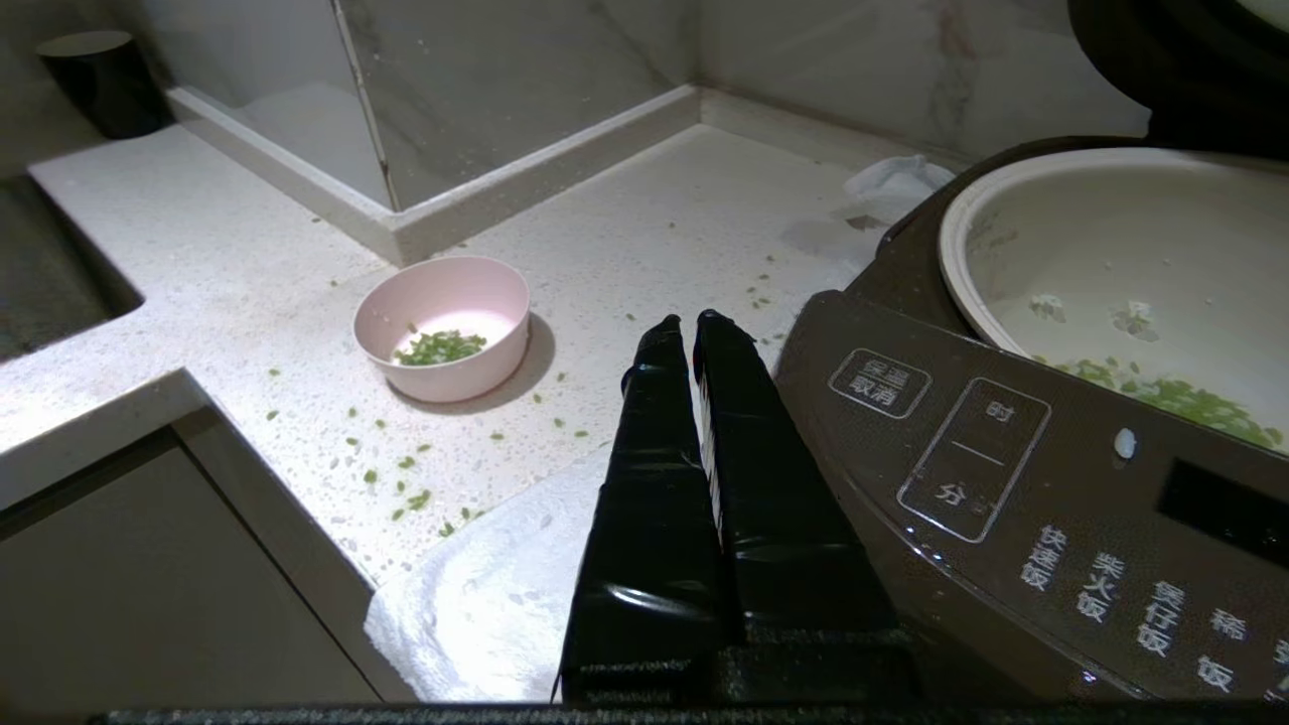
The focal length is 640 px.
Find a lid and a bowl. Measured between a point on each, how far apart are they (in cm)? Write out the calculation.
Lid: pixel (1192, 53), depth: about 29.4 cm
Bowl: pixel (454, 293), depth: about 48.0 cm
Difference in the image plane: about 40.5 cm
Depth difference = 48.0 - 29.4 = 18.6 cm
Distance = sqrt(difference in the image plane^2 + depth difference^2) = sqrt(40.5^2 + 18.6^2) = 44.6 cm
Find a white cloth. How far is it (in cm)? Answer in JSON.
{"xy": [467, 620], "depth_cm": 31.5}
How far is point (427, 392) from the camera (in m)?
0.416
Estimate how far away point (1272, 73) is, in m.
0.283
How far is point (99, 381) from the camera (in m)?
0.453
